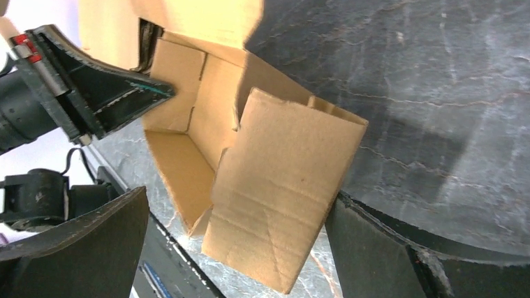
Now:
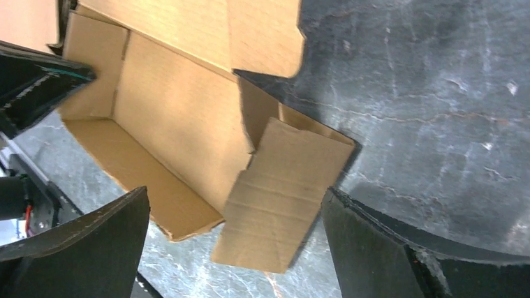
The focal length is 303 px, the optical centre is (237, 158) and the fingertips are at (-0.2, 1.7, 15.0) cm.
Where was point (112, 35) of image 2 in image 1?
[191, 57]
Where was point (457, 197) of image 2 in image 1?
out of view
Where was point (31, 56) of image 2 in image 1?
[121, 72]
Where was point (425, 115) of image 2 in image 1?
[490, 96]
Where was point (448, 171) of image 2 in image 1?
[521, 154]
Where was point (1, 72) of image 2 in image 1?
[98, 85]
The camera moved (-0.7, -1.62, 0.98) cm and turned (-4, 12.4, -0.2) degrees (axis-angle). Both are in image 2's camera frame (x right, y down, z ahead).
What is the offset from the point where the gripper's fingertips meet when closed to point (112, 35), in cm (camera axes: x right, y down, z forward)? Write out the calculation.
In image 1: (191, 57)
Lens distortion: too large to triangulate
Estimated depth ≈ 26.2 cm
Right of the camera ≈ -11.0 cm
Down from the camera ≈ -10.8 cm
From the fingertips = (right, down, depth) - fingertips = (-11.0, -10.8, 26.2) - (-0.2, 1.7, 15.0) = (-10.8, -12.5, 11.2) cm
Between the fingers? no
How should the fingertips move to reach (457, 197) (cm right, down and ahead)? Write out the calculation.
In image 1: out of view, so can't triangulate
Estimated depth ≈ 13.1 cm
Right of the camera = (x - centre x) · depth / focal length = (457 - 237) · 13.1 / 303 = 9.5 cm
Down from the camera = (y - centre y) · depth / focal length = (197 - 158) · 13.1 / 303 = 1.7 cm
From the fingertips = (right, down, depth) - fingertips = (9.5, 1.7, 13.1) - (-0.2, 1.7, 15.0) = (9.7, 0.0, -1.9) cm
Between the fingers? no
